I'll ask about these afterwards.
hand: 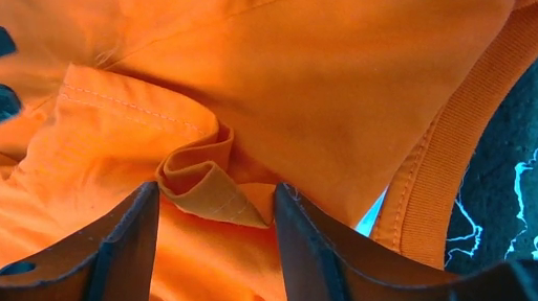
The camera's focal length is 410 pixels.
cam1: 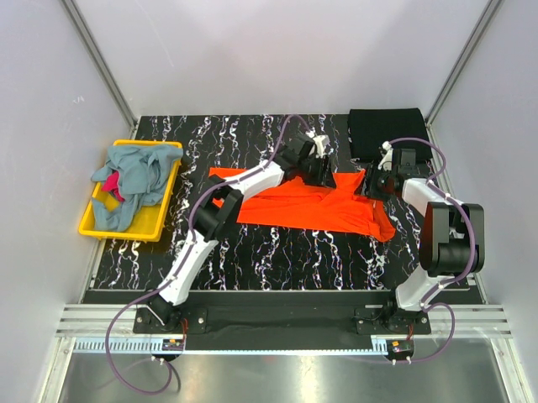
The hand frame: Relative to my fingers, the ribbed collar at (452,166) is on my right.
